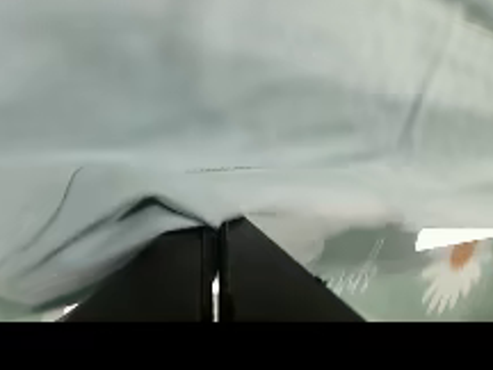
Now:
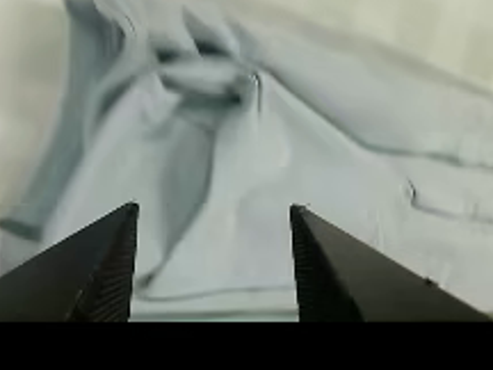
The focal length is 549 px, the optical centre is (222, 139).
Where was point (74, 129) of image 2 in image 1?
out of view
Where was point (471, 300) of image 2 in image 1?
[474, 68]
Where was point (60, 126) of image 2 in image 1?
out of view
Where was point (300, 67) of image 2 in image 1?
out of view
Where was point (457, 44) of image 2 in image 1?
out of view
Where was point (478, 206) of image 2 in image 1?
out of view
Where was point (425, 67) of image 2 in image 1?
out of view
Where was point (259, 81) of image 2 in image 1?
out of view
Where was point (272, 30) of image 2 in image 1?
out of view
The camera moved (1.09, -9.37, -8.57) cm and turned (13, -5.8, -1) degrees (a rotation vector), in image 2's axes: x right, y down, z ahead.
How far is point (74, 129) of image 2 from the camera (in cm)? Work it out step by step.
In image 1: out of view, so can't triangulate
Depth ≈ 27.3 cm
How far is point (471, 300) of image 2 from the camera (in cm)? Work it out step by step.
In image 1: (474, 68)
Lens distortion: small
Corrected for the turn = (474, 68) rotated by (-13, 5.8, 1) degrees = (544, 198)
Disparity in y = 198 - 300 = -102 px
Pixels from centre = 198 - 139 = 59 px
Depth = (focal length * move down - pixels from centre * move ahead) / disparity = (549 * (-9.37) - 59 * (-8.57)) / (-102) = (-5144.13 - (-505.63)) / (-102) = -4638.5 / (-102) = 45.5 cm
